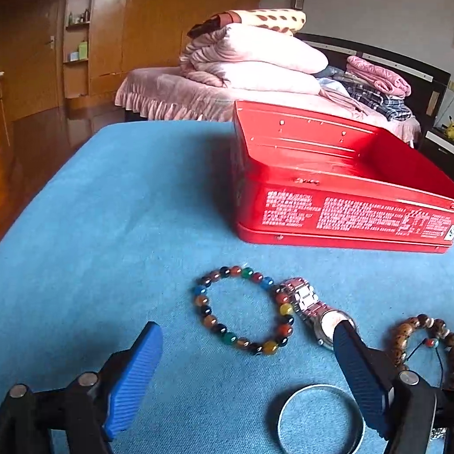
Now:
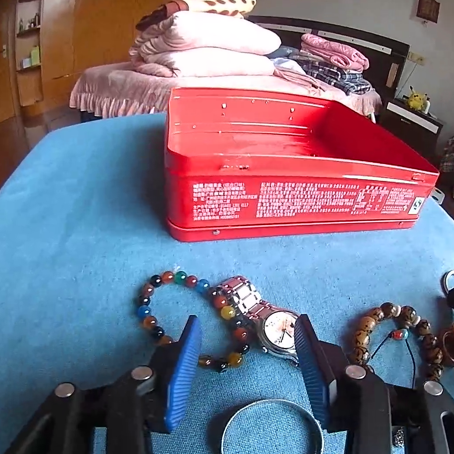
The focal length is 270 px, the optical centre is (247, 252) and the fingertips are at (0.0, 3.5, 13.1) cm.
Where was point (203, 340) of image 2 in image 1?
[264, 330]
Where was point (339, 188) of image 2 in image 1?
[389, 210]
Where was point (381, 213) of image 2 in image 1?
[420, 236]
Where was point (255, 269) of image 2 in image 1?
[312, 273]
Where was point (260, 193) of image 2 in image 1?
[324, 206]
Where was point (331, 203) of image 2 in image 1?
[380, 223]
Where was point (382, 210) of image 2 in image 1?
[422, 233]
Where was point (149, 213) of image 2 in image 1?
[214, 213]
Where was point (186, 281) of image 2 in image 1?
[252, 276]
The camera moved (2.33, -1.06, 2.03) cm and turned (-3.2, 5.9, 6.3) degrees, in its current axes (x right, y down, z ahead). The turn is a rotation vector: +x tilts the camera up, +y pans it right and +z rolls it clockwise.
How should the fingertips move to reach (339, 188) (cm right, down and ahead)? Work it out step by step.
Match in image 1: (389, 210)
Lens distortion: too large to triangulate
Depth by eye ~ 18.7 cm
Right of the camera ~ 6.8 cm
Down from the camera ~ -4.7 cm
Offset = (right, down, depth) - fingertips = (6.8, -4.7, 18.7) - (0.0, 3.5, 13.1) = (6.8, -8.2, 5.6) cm
Is that point where the fingertips would close? no
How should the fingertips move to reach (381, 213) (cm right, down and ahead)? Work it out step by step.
Match in image 1: (420, 236)
Lens distortion: too large to triangulate
Depth by eye ~ 21.7 cm
Right of the camera ~ 11.8 cm
Down from the camera ~ -3.4 cm
Offset = (right, down, depth) - fingertips = (11.8, -3.4, 21.7) - (0.0, 3.5, 13.1) = (11.8, -6.9, 8.6) cm
Is that point where the fingertips would close? no
